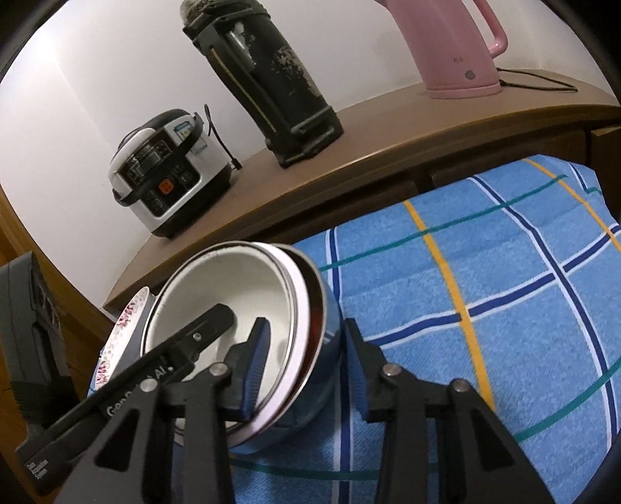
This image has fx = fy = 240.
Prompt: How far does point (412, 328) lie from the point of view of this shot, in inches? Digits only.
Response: 4.9

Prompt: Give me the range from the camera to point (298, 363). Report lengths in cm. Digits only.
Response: 8.3

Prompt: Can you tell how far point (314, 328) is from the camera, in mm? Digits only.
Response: 92

